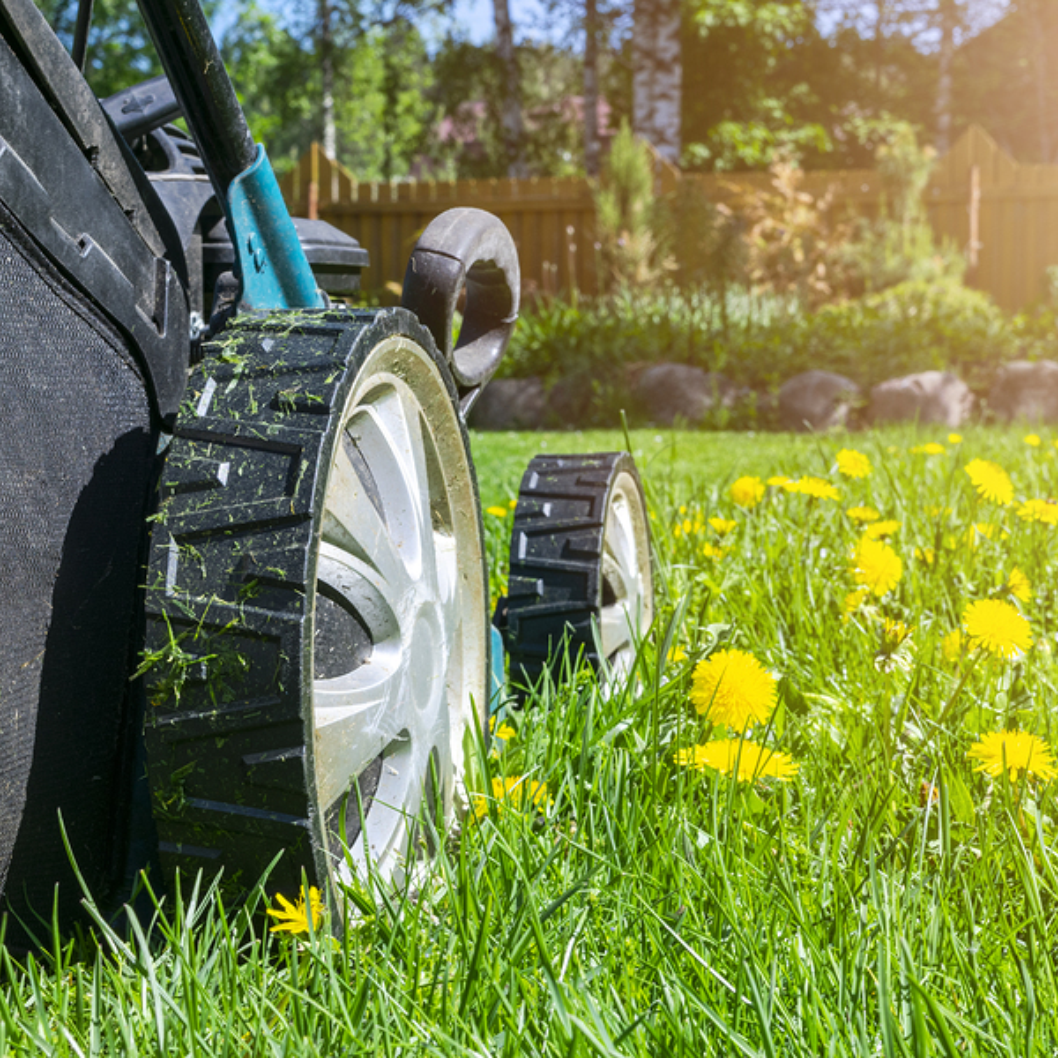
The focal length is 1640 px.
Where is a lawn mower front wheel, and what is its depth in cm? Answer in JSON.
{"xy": [314, 607], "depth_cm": 63.0}
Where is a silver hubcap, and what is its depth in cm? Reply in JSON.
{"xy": [394, 619], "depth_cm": 66.1}
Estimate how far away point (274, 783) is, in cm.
61.1
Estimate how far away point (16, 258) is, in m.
0.62
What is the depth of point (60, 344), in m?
0.63
